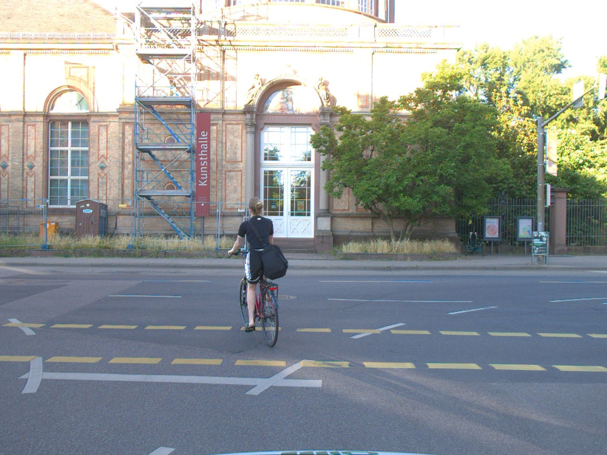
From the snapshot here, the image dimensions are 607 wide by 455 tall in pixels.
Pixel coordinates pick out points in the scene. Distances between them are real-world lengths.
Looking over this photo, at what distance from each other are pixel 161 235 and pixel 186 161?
3608mm

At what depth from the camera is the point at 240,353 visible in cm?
716

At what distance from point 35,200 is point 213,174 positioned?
26.7 feet

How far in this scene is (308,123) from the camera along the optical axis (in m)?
29.7

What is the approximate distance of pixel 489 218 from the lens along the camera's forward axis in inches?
1167

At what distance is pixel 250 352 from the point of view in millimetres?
7379

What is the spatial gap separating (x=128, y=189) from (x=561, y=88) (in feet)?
147

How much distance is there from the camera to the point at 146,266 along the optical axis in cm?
2242

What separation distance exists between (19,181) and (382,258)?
18390mm

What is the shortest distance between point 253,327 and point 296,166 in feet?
71.1

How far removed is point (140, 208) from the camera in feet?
96.1

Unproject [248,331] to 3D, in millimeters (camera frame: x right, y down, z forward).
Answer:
(-779, 1396, 8621)

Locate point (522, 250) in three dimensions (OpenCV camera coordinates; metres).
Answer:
(10.82, 1.09, 30.32)

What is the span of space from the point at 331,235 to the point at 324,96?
6.26m

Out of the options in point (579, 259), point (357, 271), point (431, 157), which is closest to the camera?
point (357, 271)

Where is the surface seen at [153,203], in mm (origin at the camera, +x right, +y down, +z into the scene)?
(-6959, -1042, 28334)

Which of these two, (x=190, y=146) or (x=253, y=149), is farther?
(x=253, y=149)

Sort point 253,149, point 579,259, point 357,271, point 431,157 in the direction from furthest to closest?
point 253,149, point 579,259, point 431,157, point 357,271

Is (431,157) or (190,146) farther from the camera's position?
(190,146)

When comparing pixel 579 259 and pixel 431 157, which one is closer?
pixel 431 157

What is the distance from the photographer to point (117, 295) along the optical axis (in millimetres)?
12389

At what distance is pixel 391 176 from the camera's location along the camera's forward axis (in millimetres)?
24597

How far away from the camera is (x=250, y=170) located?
29.1m
